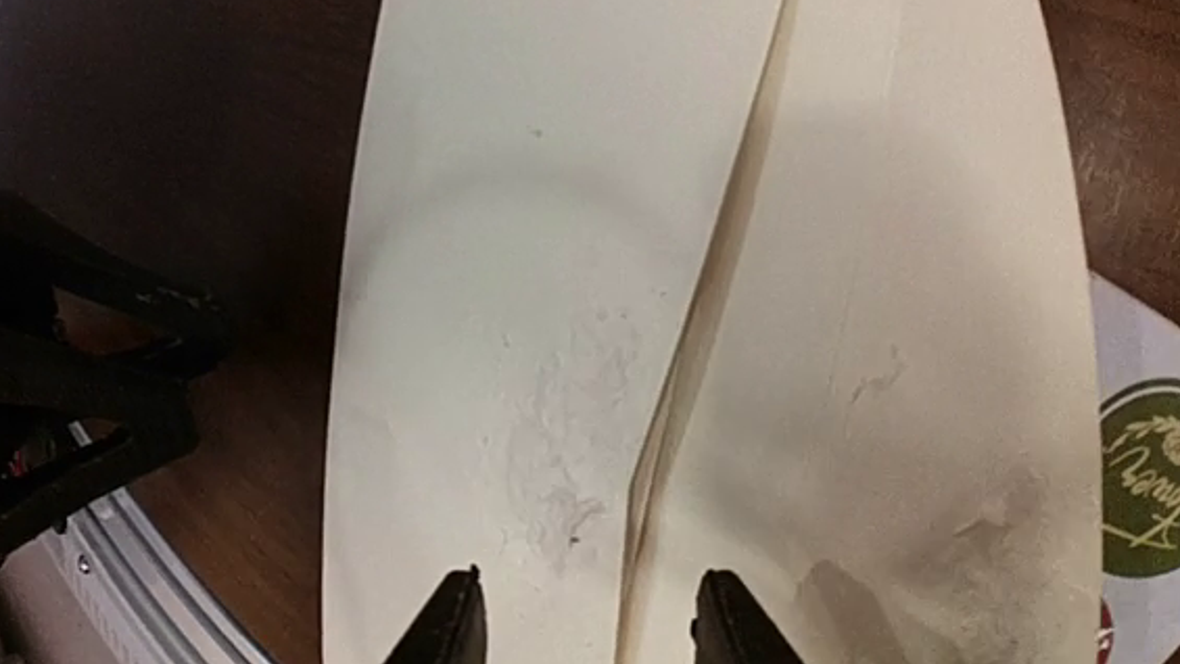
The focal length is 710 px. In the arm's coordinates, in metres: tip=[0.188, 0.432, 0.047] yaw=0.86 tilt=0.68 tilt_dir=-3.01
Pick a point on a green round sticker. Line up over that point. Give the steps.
Green round sticker: pixel (1166, 479)
Spot straight below the gripper: (679, 534)
Gap right in the image ≈ 0.083 m
Gap up in the image ≈ 0.014 m
Image right, in the arm's axes = (cos(yaw), sin(yaw)) = (cos(0.86), sin(0.86)) = (0.652, 0.758)
Image up, in the arm's axes = (-sin(yaw), cos(yaw)) = (-0.758, 0.652)
Move = gap right * image right + gap up * image up = 0.083 * (0.652, 0.758) + 0.014 * (-0.758, 0.652) = (0.044, 0.072) m
Goal = tip + move = (0.188, 0.432) + (0.044, 0.072) = (0.232, 0.504) m
Length of the move = sqrt(0.044^2 + 0.072^2) = 0.084 m
Lined up before the move (within 0.02 m)? 0.084 >= 0.02, so no
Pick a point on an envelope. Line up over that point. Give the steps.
Envelope: pixel (527, 255)
Spot straight below the gripper: (679, 534)
Gap right in the image ≈ -0.031 m
Gap up in the image ≈ 0.051 m
Image right, in the arm's axes = (cos(yaw), sin(yaw)) = (cos(0.86), sin(0.86)) = (0.652, 0.758)
Image up, in the arm's axes = (-sin(yaw), cos(yaw)) = (-0.758, 0.652)
Move = gap right * image right + gap up * image up = -0.031 * (0.652, 0.758) + 0.051 * (-0.758, 0.652) = (-0.059, 0.010) m
Goal = tip + move = (0.188, 0.432) + (-0.059, 0.010) = (0.129, 0.442) m
Length of the move = sqrt((-0.059)^2 + 0.010^2) = 0.060 m
Lined up before the move (within 0.02 m)? 0.060 >= 0.02, so no
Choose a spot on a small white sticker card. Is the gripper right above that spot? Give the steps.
Small white sticker card: pixel (1153, 568)
Spot straight below the gripper: (679, 534)
Gap right in the image ≈ 0.084 m
Gap up in the image ≈ -0.002 m
Image right, in the arm's axes = (cos(yaw), sin(yaw)) = (cos(0.86), sin(0.86)) = (0.652, 0.758)
Image up, in the arm's axes = (-sin(yaw), cos(yaw)) = (-0.758, 0.652)
Move = gap right * image right + gap up * image up = 0.084 * (0.652, 0.758) + (-0.002) * (-0.758, 0.652) = (0.056, 0.062) m
Goal = tip + move = (0.188, 0.432) + (0.056, 0.062) = (0.244, 0.494) m
Length of the move = sqrt(0.056^2 + 0.062^2) = 0.084 m
Lined up (within 0.02 m)? 0.084 >= 0.02, so no
